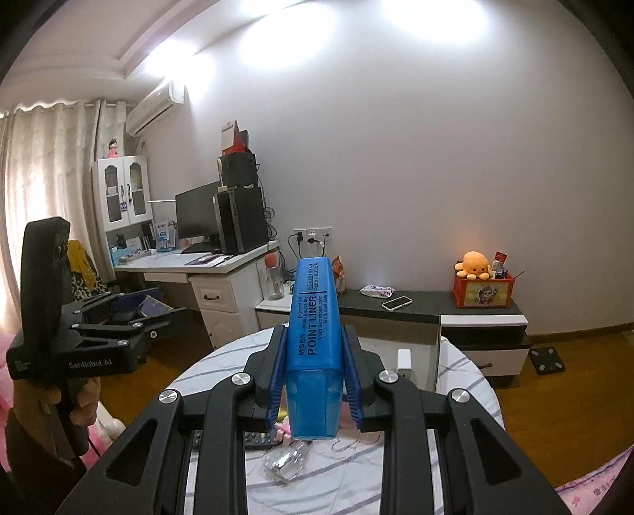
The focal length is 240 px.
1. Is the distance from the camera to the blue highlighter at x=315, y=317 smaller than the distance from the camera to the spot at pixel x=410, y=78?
yes
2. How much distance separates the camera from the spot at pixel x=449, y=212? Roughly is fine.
1155 millimeters
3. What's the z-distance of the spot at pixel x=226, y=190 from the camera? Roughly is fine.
1241 millimeters
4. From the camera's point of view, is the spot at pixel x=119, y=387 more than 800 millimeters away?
yes
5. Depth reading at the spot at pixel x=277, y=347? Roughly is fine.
97 millimeters
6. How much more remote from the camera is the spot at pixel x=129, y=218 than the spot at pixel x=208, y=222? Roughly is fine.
247 millimeters
